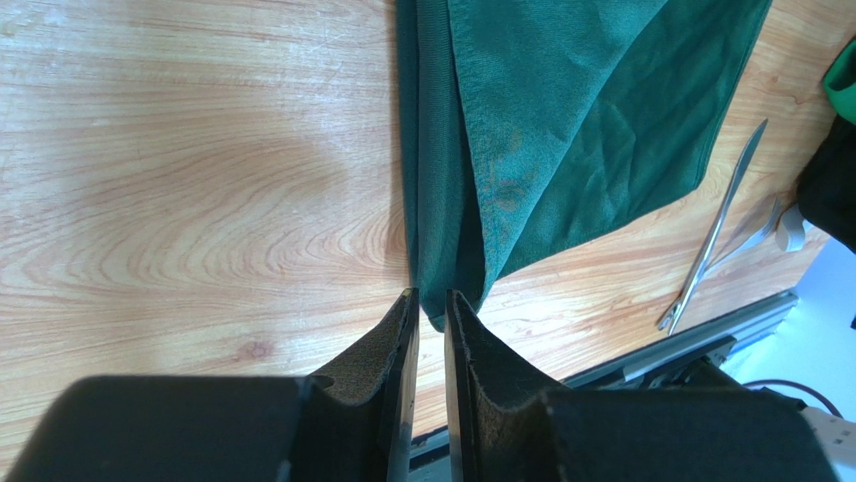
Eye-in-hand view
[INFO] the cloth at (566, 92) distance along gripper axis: 4 inches
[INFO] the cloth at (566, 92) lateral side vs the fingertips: right
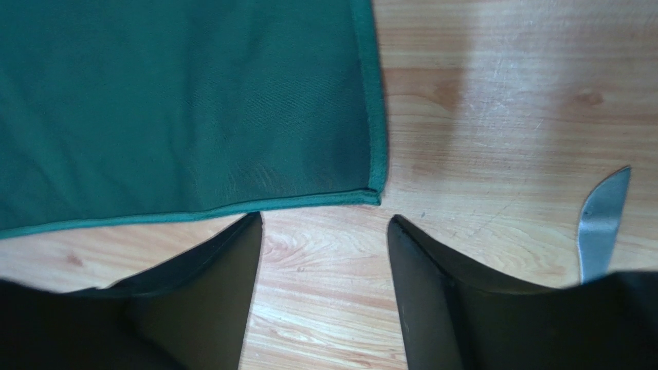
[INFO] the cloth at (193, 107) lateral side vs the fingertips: left
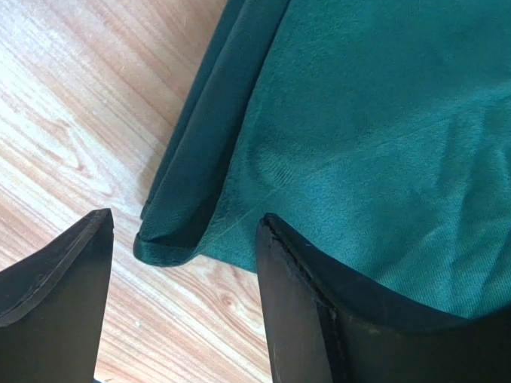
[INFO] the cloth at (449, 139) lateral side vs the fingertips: right
